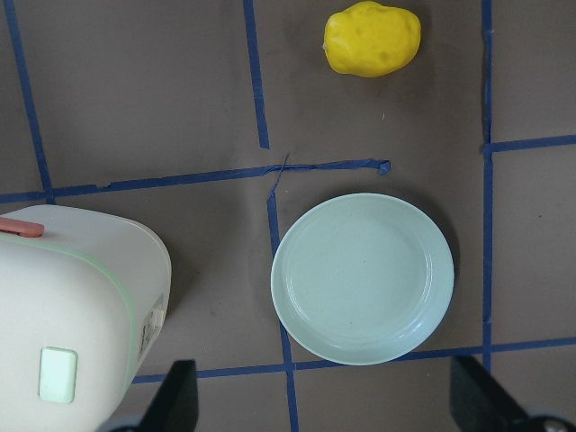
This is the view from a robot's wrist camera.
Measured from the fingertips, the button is 234 mm away.
